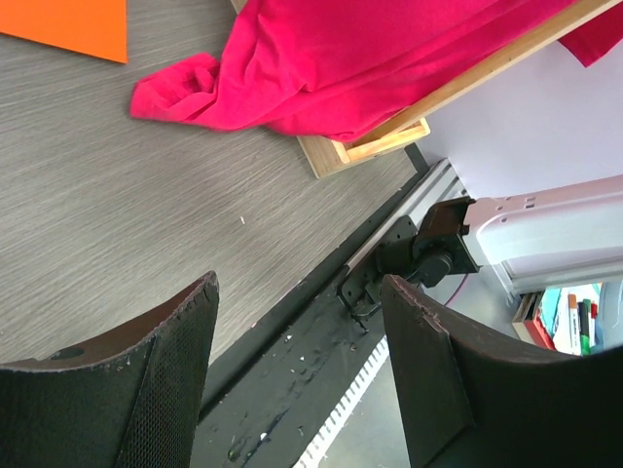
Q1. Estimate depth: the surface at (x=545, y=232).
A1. I'd estimate 363 millimeters.

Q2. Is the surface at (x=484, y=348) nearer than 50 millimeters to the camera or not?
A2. No

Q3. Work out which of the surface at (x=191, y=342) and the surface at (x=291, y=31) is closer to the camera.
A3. The surface at (x=191, y=342) sits closer.

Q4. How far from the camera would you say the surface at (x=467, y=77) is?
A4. 432 millimeters.

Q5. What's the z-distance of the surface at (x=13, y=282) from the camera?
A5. It's 285 millimeters away.

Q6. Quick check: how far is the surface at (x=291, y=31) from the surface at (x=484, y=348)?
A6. About 443 millimeters, straight-line.

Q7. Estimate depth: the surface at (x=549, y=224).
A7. That's 356 millimeters.

